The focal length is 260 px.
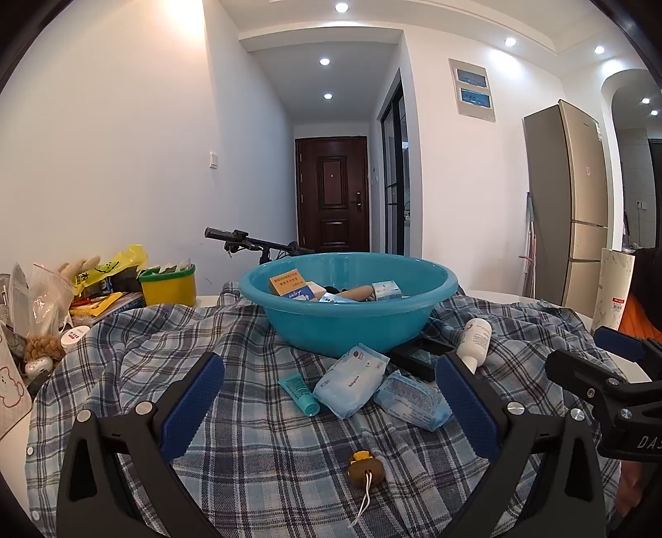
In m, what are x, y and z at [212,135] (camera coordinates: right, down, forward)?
(-0.687, -0.840, 1.194)

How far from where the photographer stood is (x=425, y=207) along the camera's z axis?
5.004ft

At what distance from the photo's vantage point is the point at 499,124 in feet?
4.268

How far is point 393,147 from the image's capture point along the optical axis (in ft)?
8.070

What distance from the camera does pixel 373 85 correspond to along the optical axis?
90.85 inches

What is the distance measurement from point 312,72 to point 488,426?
116.87 inches

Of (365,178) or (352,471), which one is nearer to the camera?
(352,471)

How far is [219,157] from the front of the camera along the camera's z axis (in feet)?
4.333

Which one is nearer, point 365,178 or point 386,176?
point 386,176

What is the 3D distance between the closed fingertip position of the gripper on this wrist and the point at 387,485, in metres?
0.127

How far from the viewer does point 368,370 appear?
0.807 ft

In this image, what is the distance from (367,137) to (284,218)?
207.2 cm

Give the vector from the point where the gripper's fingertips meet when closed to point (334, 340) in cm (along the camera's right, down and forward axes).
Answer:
(0.4, 3.6, 16.3)

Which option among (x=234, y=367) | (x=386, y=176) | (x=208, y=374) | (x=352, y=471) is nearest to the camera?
(x=208, y=374)

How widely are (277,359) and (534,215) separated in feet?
6.658

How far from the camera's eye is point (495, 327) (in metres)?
0.340

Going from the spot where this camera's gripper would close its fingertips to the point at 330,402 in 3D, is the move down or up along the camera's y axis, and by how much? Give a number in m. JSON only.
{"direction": "down", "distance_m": 0.079}

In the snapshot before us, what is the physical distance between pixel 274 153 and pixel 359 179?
1.777m

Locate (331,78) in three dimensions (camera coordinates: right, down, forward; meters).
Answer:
(0.009, -2.233, 2.168)

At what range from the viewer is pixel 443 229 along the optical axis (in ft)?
5.113

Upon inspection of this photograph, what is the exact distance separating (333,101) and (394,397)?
3.649 metres

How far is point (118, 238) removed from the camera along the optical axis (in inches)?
24.49

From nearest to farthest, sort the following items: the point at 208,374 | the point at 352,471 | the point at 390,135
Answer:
1. the point at 208,374
2. the point at 352,471
3. the point at 390,135

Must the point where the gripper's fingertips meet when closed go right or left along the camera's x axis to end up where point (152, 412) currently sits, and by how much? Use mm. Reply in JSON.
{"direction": "left", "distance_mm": 58}

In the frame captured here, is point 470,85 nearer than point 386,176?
Yes

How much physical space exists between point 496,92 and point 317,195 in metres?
3.235

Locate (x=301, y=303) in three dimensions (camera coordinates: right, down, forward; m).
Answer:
(-0.031, 0.024, 0.264)
